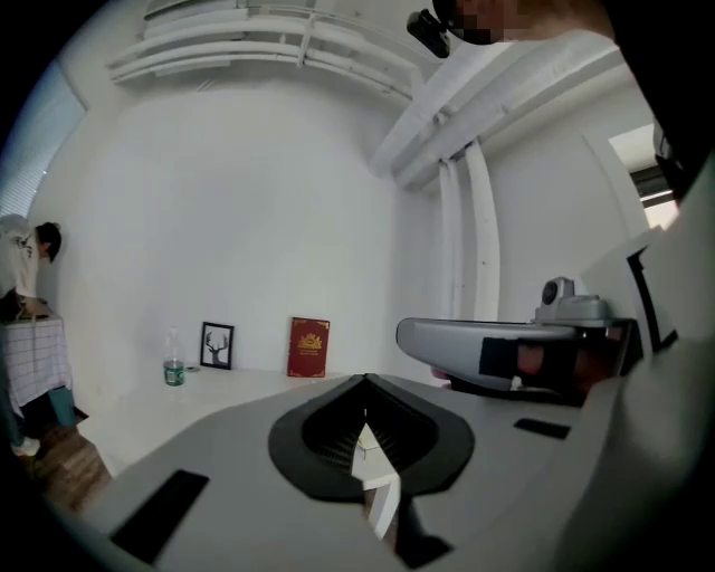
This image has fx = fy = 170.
Find the notebook and give the pixel. -> (x=308, y=348)
